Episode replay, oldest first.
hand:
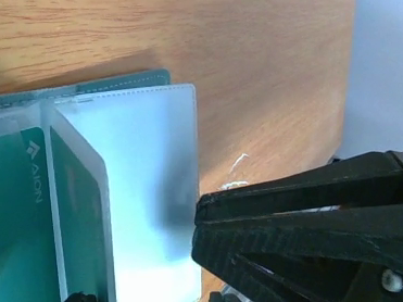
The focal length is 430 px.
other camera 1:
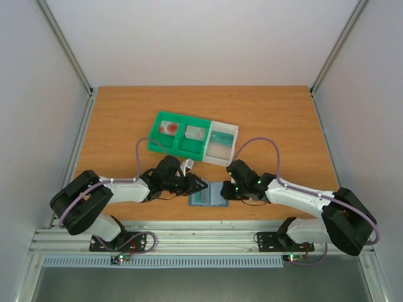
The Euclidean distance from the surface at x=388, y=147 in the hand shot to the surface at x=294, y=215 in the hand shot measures 0.541 m.
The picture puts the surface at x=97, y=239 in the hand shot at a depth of 0.090 m.
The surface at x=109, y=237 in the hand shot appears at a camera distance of 0.087 m.
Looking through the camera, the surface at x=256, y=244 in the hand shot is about 0.147 m away.
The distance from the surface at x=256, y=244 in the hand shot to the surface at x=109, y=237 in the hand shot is 0.072 m.
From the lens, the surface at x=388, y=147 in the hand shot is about 0.636 m away.
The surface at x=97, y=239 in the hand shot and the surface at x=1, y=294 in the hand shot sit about 0.040 m from each other.
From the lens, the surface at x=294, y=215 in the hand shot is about 0.148 m away.
